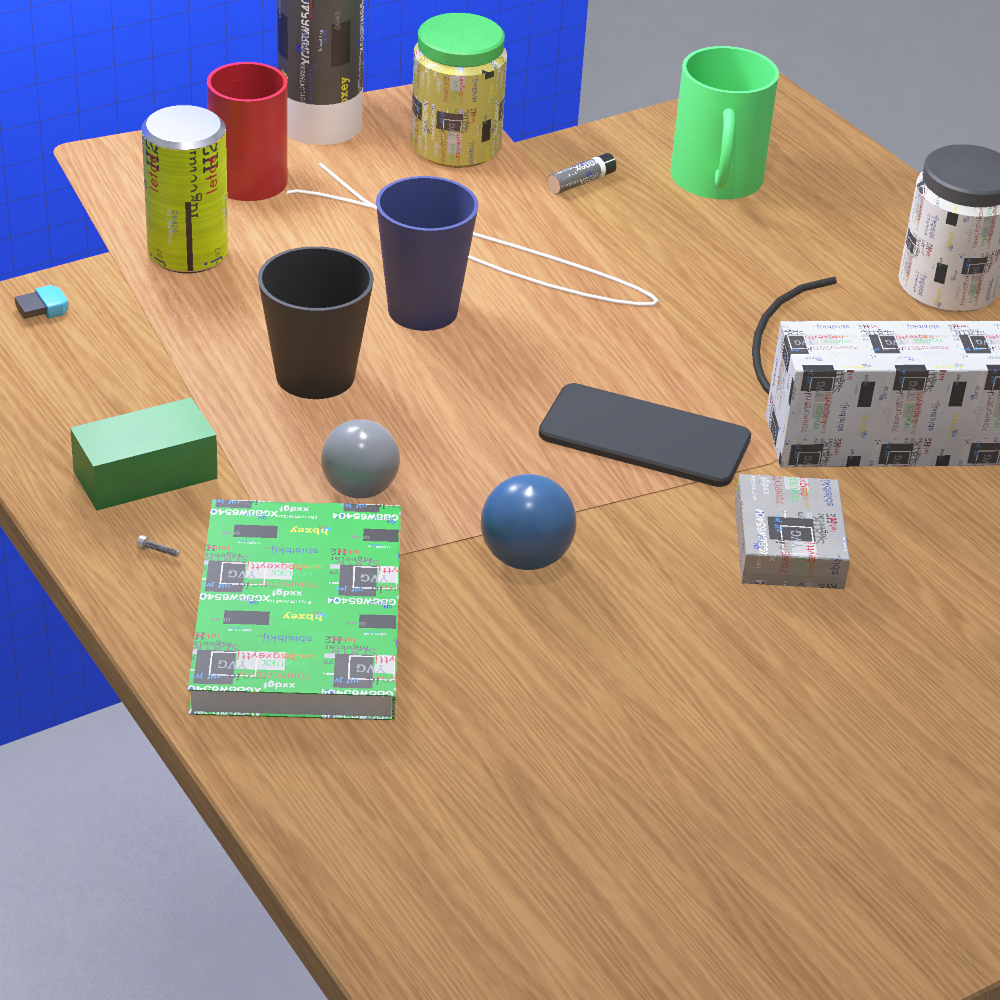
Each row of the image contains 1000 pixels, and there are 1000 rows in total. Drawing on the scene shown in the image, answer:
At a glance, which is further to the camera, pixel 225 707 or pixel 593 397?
pixel 593 397

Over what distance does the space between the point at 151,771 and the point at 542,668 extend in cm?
117.5

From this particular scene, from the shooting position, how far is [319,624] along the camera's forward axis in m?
1.536

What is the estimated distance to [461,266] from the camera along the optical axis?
1817 millimetres

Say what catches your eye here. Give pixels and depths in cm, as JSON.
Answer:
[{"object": "box", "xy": [791, 531], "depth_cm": 163.1}, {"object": "block", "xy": [144, 453], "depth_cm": 164.0}]

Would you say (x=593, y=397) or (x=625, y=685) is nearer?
(x=625, y=685)

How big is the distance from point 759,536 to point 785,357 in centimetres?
15.9

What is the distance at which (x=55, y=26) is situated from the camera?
84.78 inches

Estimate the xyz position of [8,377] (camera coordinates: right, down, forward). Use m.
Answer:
(-0.374, -0.093, 1.768)

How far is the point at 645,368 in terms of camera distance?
182.1cm

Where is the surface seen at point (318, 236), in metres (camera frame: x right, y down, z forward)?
(-0.152, -0.220, 1.944)

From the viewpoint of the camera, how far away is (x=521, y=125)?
2.536 meters

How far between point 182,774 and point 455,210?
568mm

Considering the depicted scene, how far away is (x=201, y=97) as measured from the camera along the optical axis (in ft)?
7.504

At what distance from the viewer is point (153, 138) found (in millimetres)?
1819

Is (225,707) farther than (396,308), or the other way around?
(396,308)

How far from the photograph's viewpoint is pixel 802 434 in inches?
67.49
